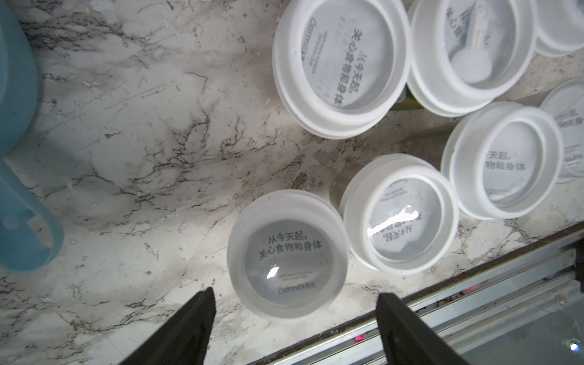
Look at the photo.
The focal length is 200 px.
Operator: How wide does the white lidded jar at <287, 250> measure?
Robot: 59 mm
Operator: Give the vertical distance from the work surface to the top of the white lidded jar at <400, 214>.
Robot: 84 mm
